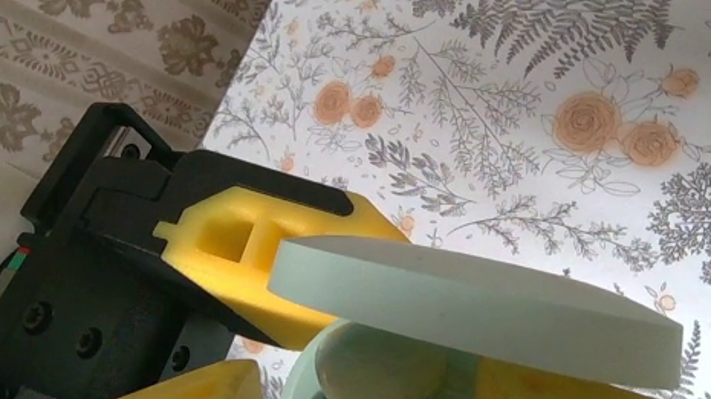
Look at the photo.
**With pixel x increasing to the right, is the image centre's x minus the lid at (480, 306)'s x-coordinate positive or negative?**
negative

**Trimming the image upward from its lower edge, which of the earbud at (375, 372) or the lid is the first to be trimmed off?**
the earbud

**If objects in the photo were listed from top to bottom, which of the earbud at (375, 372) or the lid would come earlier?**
the lid

